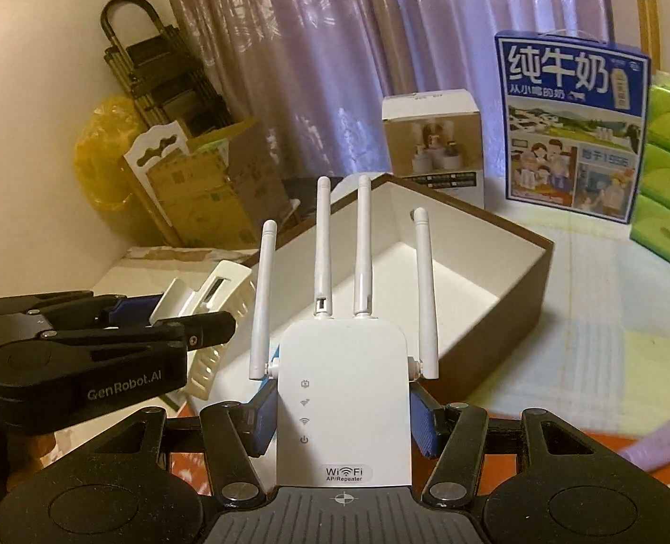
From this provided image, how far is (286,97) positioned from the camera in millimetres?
1555

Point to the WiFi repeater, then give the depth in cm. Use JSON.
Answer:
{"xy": [345, 403], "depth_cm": 12.3}

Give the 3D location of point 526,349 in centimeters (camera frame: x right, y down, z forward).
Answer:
(20.8, 8.1, 33.9)

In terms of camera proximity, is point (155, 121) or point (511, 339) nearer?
point (511, 339)

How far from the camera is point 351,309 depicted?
0.451m

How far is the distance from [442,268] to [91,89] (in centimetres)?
163.7

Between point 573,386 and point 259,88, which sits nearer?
point 573,386

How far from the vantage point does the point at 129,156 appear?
114.9 centimetres

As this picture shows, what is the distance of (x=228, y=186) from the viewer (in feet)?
3.541

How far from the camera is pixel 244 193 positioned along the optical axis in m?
1.131

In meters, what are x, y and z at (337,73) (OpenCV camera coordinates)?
(0.003, -0.870, 1.378)

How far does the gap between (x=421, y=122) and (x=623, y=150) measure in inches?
11.93

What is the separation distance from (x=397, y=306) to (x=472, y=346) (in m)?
0.178

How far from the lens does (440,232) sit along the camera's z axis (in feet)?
1.415

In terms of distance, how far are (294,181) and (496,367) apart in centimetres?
167.7

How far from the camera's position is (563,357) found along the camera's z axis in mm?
316

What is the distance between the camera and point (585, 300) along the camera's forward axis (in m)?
0.357

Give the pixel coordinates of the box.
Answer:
(511,280)

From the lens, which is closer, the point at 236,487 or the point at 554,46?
the point at 236,487
